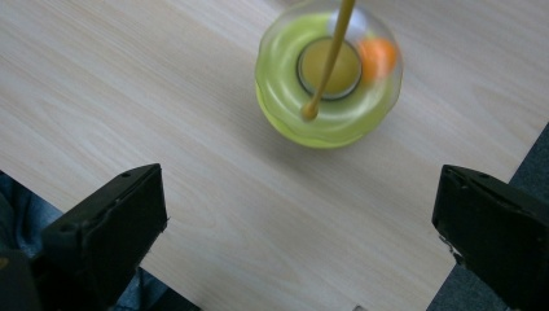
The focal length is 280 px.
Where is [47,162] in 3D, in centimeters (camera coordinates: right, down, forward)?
(-18.5, 0.6, 22.8)

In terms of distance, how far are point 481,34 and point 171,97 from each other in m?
0.238

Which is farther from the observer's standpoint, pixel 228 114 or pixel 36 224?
pixel 36 224

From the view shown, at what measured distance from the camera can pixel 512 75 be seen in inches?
8.03

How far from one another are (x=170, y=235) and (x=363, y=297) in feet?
0.508

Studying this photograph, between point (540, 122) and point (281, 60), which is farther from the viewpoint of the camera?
point (540, 122)

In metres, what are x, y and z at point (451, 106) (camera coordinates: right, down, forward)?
(0.131, -0.036, 0.207)

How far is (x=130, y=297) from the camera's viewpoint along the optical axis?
0.922 feet

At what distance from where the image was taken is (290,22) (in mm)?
158

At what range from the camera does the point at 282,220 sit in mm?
214

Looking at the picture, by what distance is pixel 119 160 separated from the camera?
22.4 cm

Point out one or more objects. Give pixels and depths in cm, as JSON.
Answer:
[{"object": "toy", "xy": [279, 83], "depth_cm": 15.8}]

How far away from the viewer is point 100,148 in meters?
0.225

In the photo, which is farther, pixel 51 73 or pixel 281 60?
pixel 51 73

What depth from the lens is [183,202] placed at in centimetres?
22.0

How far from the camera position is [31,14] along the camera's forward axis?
231mm

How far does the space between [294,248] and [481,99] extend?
177 mm

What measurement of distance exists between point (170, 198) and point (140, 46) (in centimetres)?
12.4
